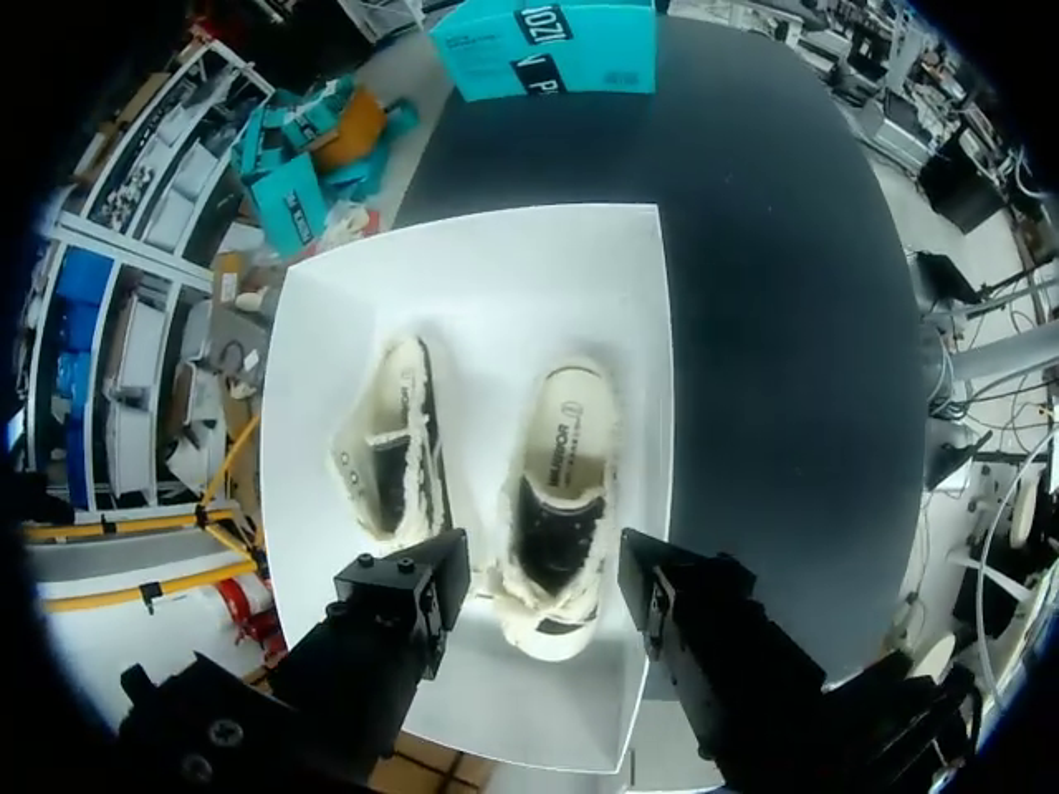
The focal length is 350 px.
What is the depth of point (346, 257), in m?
0.218
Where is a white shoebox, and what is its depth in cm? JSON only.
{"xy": [520, 290], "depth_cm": 30.1}
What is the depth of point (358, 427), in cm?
25.5
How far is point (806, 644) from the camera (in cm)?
24.1
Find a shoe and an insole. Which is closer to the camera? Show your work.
Shoe: at (556, 500), depth ≈ 22.3 cm
Insole: at (575, 412), depth ≈ 28.0 cm
Depths: 22.3 < 28.0
Answer: shoe
